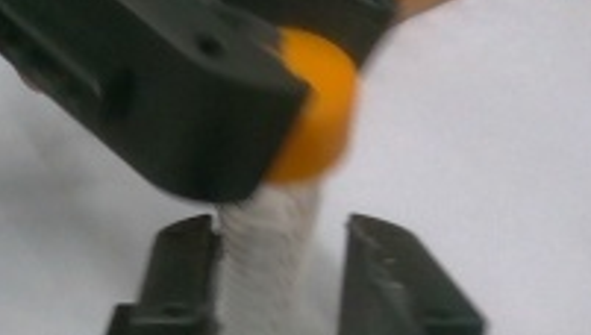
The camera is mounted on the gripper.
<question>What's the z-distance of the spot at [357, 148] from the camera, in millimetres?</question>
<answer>Around 319 mm</answer>
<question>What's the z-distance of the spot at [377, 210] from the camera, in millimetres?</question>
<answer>Around 291 mm</answer>
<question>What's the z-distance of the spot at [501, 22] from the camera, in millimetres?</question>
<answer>Around 404 mm</answer>
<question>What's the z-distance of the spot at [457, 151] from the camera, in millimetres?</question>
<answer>Around 320 mm</answer>
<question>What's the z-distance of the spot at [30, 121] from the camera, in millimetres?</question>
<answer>Around 324 mm</answer>
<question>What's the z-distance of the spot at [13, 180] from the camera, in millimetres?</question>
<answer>Around 293 mm</answer>
